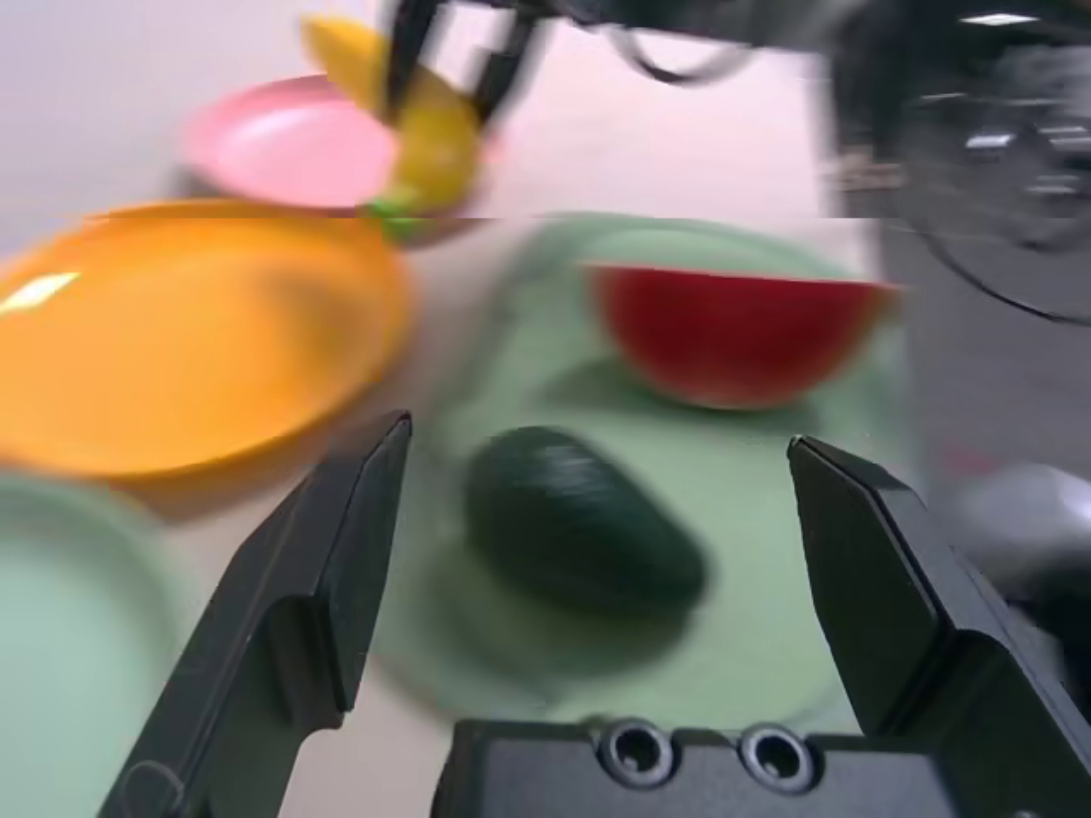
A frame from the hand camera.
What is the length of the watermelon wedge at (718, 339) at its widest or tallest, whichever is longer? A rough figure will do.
11 cm
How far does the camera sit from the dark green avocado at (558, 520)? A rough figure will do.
20 cm
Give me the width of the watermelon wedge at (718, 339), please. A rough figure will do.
6 cm
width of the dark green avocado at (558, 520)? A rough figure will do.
5 cm
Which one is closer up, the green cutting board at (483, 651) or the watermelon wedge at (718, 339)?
The green cutting board
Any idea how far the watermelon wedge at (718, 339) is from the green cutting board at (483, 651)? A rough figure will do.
16 cm
